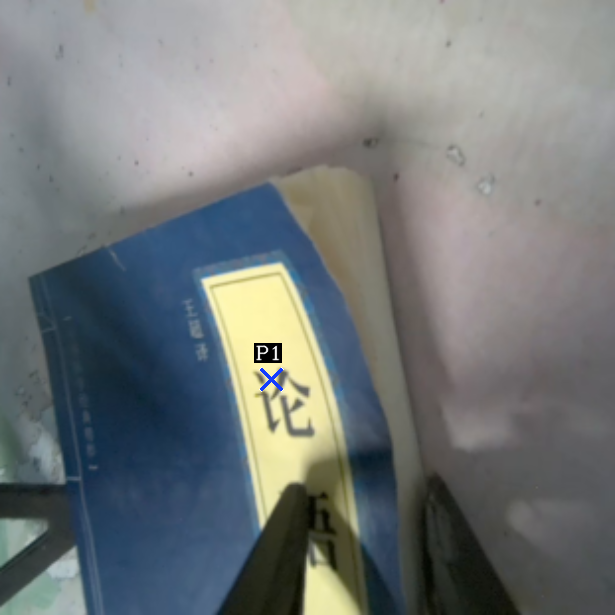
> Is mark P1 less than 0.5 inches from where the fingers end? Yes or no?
no
